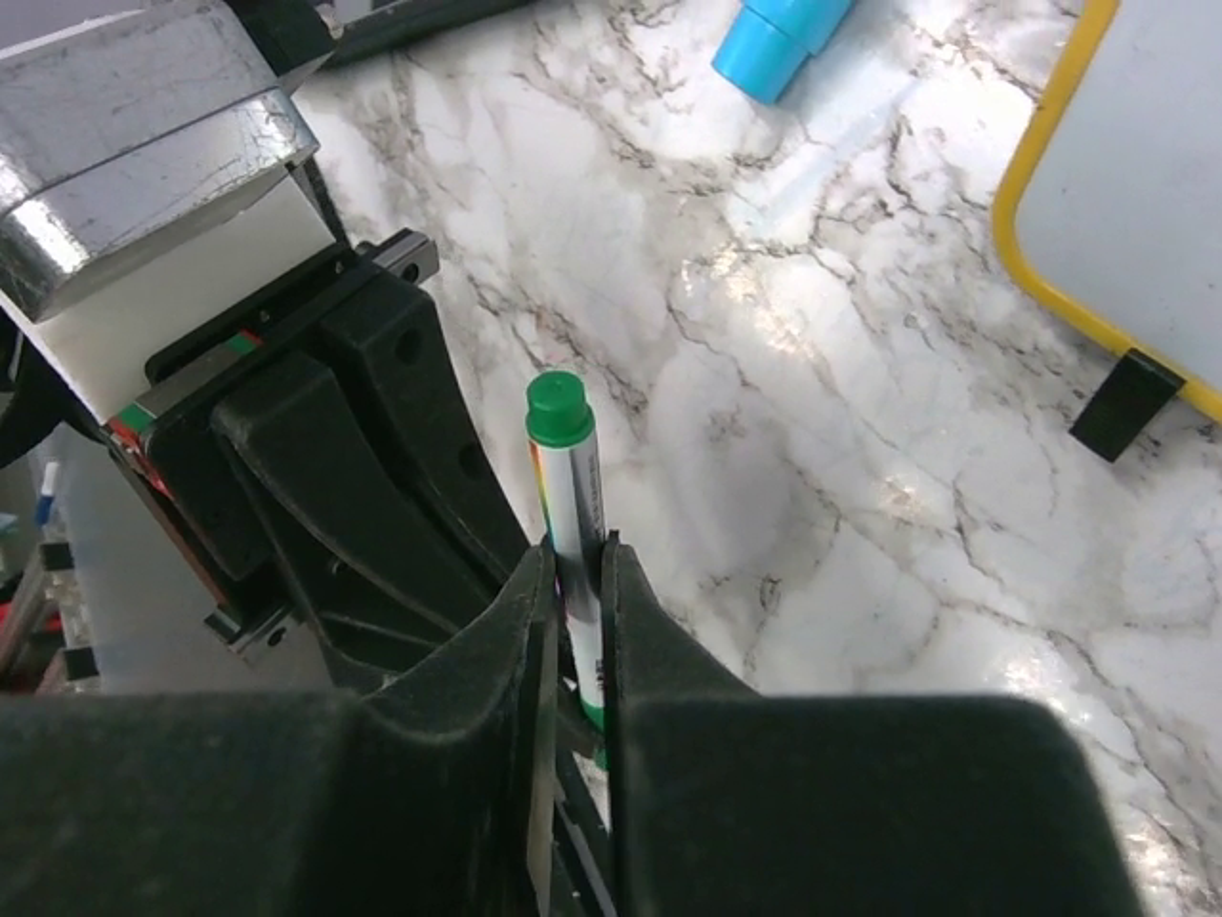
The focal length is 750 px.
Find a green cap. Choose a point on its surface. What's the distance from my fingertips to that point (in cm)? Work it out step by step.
Where the fingertips would meet: at (585, 562), depth ≈ 14.9 cm
Green cap: at (558, 409), depth ≈ 12.0 cm
Ahead = object depth - fingertip depth = 12.0 - 14.9 = -2.9 cm
Right of the fingertips ≈ -0.3 cm
Down from the fingertips ≈ -2.8 cm
Distance = √(ahead² + right² + down²) = √((-2.9)² + (-0.3)² + (-2.8)²) = 4.0 cm
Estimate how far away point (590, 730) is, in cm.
18.7
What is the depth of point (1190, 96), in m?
0.134
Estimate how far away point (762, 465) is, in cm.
26.4
